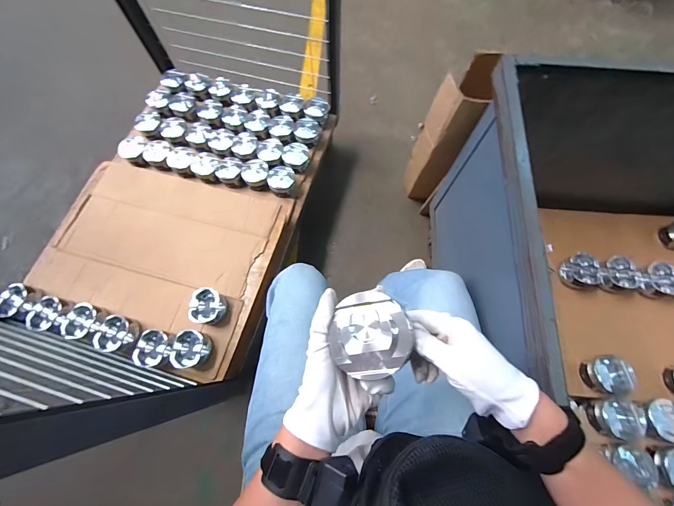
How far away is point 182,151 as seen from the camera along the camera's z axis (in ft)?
3.296

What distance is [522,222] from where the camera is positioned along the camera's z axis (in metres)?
0.417

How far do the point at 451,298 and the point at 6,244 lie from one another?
67.88 inches

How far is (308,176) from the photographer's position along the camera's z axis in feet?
3.341

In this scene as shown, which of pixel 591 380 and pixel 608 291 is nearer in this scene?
pixel 591 380

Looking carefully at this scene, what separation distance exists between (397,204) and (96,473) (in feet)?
3.838

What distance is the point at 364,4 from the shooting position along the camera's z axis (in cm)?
137.5

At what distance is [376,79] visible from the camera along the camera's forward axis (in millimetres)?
1381

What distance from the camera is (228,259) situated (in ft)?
2.779

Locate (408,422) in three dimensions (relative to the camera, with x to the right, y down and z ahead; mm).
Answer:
(106, 250, 444)

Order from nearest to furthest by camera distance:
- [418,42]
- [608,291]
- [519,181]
[519,181], [608,291], [418,42]

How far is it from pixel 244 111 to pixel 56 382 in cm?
91.0

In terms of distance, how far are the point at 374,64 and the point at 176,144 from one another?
37.57 inches

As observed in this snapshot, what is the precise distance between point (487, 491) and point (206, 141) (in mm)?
1106

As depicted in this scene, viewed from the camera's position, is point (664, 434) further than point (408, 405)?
Yes

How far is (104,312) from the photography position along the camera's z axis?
782 mm

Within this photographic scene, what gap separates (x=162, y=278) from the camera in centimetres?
83.9

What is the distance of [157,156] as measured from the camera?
39.21 inches

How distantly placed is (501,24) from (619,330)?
1461 millimetres

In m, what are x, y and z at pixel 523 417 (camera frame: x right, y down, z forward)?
(0.164, 0.144, 0.264)

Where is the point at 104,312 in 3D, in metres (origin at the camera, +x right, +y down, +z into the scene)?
(-0.604, 0.154, 0.782)

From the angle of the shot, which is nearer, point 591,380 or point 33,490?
point 33,490

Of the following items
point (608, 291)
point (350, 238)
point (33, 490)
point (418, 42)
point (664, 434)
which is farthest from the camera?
point (418, 42)
